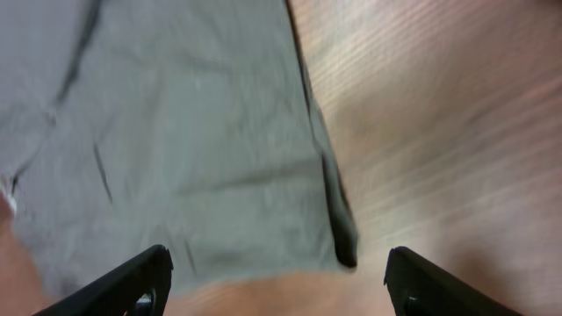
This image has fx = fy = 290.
| distance camera to the grey cloth at pixel 182,162 (m) | 0.293 |
| lateral correction for the grey cloth at pixel 182,162 | left |
